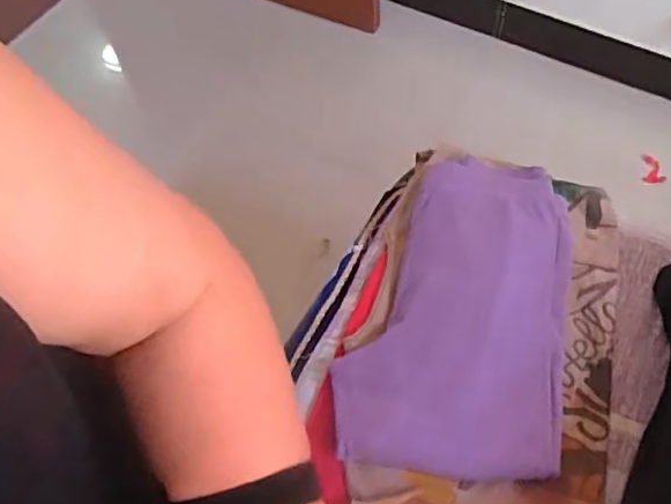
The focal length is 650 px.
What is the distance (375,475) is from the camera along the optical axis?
711mm

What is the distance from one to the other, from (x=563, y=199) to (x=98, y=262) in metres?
0.753

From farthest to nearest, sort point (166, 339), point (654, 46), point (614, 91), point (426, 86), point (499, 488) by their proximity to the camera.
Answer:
point (426, 86) > point (614, 91) > point (654, 46) > point (499, 488) > point (166, 339)

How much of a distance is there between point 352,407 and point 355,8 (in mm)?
1582

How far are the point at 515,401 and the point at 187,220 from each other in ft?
1.689

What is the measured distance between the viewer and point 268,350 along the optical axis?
352 mm

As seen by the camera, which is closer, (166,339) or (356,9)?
(166,339)

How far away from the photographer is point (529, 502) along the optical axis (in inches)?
27.04

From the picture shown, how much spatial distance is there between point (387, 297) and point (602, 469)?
1.071 ft

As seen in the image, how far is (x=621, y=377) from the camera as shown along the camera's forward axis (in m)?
0.767

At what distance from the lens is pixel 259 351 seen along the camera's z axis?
350 millimetres

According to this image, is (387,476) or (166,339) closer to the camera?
(166,339)

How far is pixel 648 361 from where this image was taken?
782mm

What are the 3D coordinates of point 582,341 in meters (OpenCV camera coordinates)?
(0.312, 0.113, 0.795)

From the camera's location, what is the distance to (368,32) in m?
2.005

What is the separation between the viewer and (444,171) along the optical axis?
34.65 inches

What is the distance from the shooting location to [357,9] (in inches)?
79.01

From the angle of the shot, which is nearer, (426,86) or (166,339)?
(166,339)

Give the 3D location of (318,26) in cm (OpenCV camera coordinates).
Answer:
(-5.3, -72.5, 211.0)

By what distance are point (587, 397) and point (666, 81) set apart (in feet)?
4.384

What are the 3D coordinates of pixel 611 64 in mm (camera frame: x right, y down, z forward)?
(798, -544, 1816)

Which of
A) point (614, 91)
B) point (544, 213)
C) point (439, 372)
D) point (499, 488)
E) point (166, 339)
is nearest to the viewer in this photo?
point (166, 339)

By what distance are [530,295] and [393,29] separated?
1490mm
